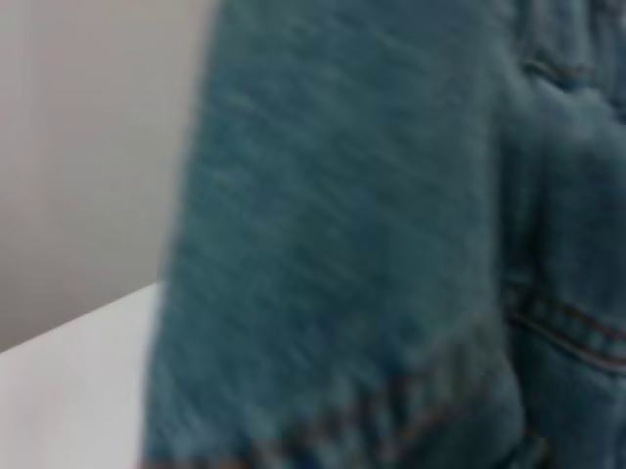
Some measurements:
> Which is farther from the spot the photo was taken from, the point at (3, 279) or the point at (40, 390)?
the point at (3, 279)
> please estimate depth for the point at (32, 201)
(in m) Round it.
roughly 0.72 m
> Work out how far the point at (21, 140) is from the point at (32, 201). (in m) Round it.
roughly 0.07 m
